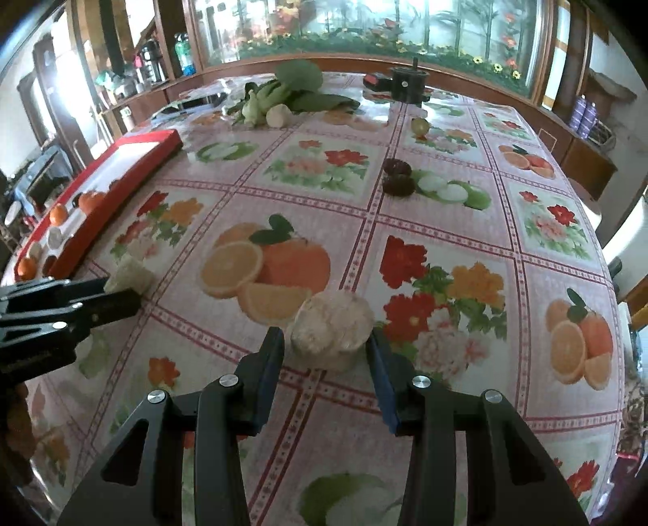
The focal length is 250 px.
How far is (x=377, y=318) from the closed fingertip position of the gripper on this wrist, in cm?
3.2

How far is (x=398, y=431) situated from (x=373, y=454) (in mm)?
49

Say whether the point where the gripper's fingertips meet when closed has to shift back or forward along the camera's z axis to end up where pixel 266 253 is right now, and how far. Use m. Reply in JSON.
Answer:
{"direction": "forward", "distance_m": 0.035}

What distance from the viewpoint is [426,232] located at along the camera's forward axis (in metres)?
0.169

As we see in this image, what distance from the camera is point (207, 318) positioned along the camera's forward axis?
0.139 meters

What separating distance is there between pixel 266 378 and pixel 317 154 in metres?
0.213

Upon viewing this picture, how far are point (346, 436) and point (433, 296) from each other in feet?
0.309

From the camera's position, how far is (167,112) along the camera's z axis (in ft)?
1.255

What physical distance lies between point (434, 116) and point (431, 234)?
263 mm

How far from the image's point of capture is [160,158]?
0.786ft

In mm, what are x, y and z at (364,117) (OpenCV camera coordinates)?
(57, -204, 286)

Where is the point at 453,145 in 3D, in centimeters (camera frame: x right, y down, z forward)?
(16.1, -15.3, 24.6)

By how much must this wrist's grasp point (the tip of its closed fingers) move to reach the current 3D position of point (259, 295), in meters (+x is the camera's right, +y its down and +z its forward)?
(-0.039, -0.021, 0.017)

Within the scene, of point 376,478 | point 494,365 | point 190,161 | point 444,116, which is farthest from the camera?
point 444,116

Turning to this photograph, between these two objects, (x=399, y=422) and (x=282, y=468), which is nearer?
(x=399, y=422)

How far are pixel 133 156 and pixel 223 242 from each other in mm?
306

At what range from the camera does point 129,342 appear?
128mm

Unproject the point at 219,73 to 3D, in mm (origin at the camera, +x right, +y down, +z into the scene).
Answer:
(-567, -1093, 974)

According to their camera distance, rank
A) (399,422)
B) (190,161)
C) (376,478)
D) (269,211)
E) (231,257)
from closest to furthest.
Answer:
(399,422) < (376,478) < (231,257) < (269,211) < (190,161)

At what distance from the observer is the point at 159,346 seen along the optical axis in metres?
0.128

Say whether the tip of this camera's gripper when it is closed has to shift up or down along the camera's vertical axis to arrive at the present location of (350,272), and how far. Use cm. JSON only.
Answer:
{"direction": "up", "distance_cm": 3.5}

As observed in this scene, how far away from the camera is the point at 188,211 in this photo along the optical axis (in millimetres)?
193

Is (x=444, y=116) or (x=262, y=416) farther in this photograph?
(x=444, y=116)

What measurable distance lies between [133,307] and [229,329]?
0.236 ft

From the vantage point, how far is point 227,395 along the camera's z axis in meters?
0.069

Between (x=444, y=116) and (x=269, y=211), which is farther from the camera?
(x=444, y=116)

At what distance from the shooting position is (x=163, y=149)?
0.237 meters
